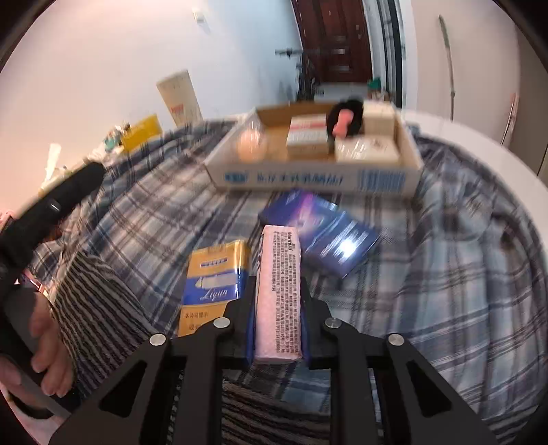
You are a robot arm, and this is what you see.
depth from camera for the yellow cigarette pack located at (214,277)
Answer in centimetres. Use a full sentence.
Looking through the camera, the yellow cigarette pack located at (214,277) is about 15.0 cm away.

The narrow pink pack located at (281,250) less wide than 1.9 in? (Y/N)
Y.

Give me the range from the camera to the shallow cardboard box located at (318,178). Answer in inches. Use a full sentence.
Seen from the camera, the shallow cardboard box located at (318,178) lies at a depth of 8.0 in.

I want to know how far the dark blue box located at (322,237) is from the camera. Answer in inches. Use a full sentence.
In this image, the depth of the dark blue box located at (322,237) is roughly 6.2 in.

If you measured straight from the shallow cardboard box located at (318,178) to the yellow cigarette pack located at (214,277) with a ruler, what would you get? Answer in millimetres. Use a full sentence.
A string stretched from the shallow cardboard box located at (318,178) to the yellow cigarette pack located at (214,277) would measure 136 mm.

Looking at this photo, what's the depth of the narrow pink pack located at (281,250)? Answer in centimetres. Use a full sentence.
The narrow pink pack located at (281,250) appears at a camera distance of 11.0 cm.

